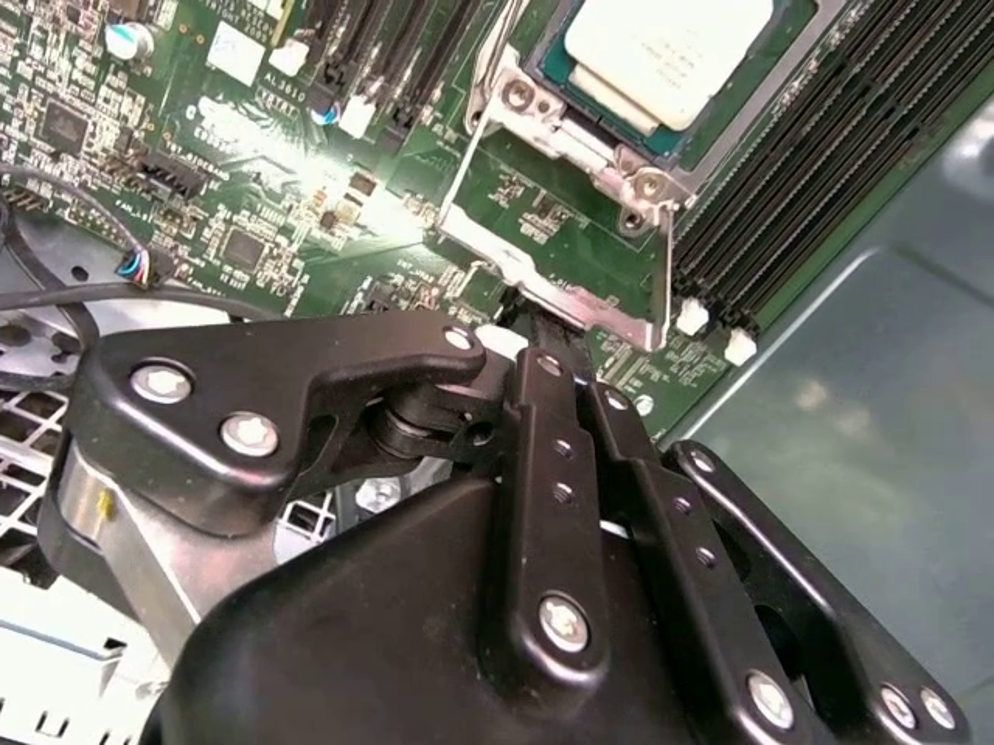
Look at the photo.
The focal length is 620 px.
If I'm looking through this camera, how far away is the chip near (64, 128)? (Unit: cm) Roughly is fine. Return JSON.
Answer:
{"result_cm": 18}
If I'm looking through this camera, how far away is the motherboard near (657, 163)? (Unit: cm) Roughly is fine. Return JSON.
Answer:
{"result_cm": 18}
